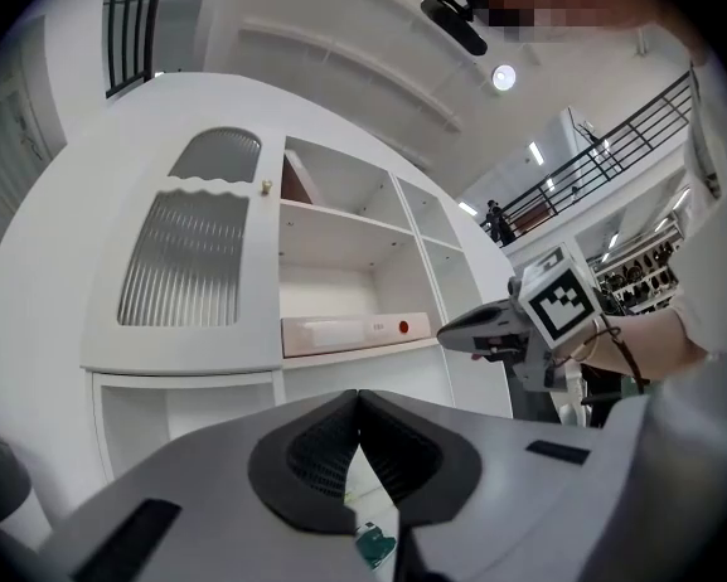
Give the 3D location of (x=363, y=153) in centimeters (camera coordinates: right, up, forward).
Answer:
(0.1, 91.1, 110.1)

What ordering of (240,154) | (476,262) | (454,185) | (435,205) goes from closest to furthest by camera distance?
(240,154), (435,205), (476,262), (454,185)

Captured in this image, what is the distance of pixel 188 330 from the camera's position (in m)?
0.181

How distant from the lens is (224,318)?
0.705 ft

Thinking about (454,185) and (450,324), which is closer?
(450,324)

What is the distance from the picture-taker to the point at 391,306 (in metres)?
0.607

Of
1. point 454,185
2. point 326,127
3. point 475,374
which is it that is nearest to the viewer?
point 475,374

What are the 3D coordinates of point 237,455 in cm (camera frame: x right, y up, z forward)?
(-4.1, -5.4, 4.3)

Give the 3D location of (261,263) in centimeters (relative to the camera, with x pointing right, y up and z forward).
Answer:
(-15.3, 4.2, 26.5)

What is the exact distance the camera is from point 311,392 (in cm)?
43.6

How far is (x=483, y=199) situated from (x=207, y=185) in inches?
267.98

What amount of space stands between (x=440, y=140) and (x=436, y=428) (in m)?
5.642

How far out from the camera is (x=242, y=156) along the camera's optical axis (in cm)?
32.5

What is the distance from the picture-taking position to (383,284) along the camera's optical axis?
642mm

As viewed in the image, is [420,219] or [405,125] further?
[405,125]

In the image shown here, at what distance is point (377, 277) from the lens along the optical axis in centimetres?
67.3

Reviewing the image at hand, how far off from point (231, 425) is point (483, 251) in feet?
6.159

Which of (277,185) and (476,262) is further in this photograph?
(476,262)

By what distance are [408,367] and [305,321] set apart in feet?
1.587

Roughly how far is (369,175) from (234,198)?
494 millimetres

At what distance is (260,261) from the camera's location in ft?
0.869

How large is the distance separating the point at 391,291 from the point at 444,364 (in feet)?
1.338

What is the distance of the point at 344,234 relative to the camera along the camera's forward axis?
0.470 m
